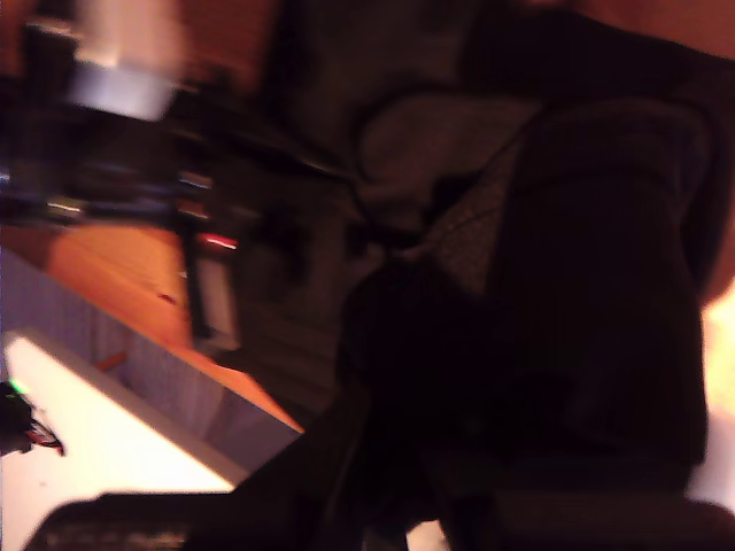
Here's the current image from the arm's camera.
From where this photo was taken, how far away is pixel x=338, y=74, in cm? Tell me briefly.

From the lens, pixel x=338, y=74 is about 28.8 cm away.

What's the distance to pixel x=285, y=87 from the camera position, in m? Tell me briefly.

Pixel x=285, y=87 appears at a camera distance of 0.308 m.

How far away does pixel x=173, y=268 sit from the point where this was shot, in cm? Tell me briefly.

Along the camera's viewing axis, pixel x=173, y=268 is 39.7 cm out.

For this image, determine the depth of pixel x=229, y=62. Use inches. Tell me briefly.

Measured from the camera, pixel x=229, y=62 is 12.7 in away.

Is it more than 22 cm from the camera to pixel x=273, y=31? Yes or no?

Yes

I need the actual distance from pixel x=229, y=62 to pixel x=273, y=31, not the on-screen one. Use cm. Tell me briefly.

Pixel x=229, y=62 and pixel x=273, y=31 sit about 3.9 cm from each other.

